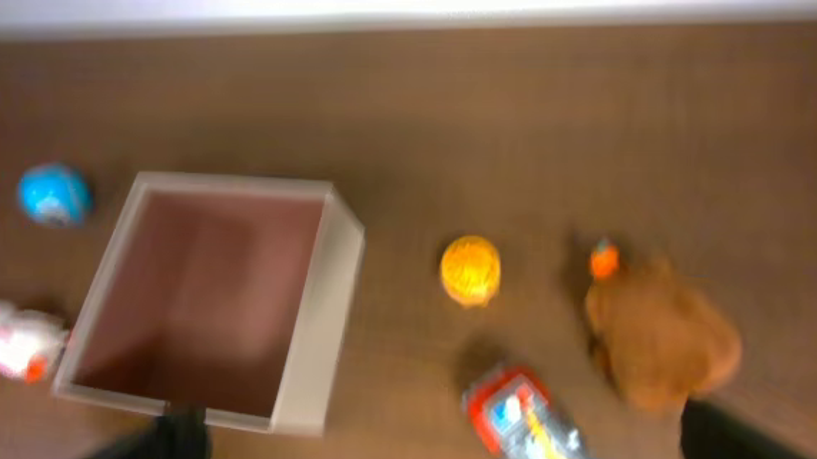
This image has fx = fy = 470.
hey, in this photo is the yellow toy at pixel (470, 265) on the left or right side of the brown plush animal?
Left.
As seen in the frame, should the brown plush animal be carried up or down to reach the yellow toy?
Up.
